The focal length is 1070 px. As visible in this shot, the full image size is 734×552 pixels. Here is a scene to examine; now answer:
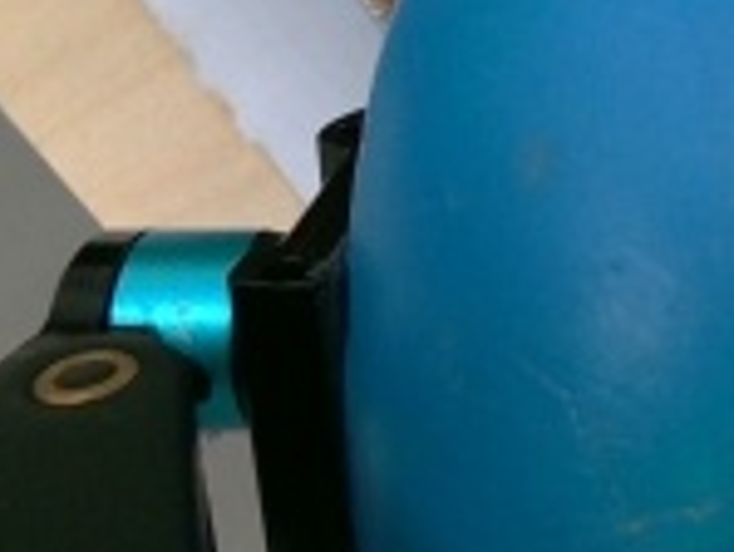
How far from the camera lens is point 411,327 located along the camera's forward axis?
0.08m

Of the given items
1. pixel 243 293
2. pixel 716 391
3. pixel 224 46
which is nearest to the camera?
pixel 716 391

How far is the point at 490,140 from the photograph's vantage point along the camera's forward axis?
7.5cm

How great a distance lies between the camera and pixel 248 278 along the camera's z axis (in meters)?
0.09

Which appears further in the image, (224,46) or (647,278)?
(224,46)

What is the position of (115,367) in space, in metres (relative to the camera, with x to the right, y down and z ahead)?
(-0.017, 0.006, 0.082)

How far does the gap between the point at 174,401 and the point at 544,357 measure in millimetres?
25

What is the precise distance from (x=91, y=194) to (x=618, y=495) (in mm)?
416

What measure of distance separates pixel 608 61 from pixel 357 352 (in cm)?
2.9

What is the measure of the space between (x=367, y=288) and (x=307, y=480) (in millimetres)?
18

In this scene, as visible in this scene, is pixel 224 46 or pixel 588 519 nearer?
pixel 588 519

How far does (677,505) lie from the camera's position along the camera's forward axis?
0.06 m

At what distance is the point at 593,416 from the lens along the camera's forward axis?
0.220 ft

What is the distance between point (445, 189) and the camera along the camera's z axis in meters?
0.08

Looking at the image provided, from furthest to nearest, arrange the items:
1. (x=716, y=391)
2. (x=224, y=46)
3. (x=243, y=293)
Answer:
(x=224, y=46)
(x=243, y=293)
(x=716, y=391)

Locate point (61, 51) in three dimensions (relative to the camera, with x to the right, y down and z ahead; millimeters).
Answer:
(-112, -86, 437)

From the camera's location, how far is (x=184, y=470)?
0.233 ft

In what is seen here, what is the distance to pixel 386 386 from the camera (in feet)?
0.26

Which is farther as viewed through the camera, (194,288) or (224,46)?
(224,46)

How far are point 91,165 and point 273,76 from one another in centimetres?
8.8

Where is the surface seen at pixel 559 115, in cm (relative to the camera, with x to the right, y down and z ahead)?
(1.3, -1.1, 7.2)

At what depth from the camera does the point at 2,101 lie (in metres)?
0.45
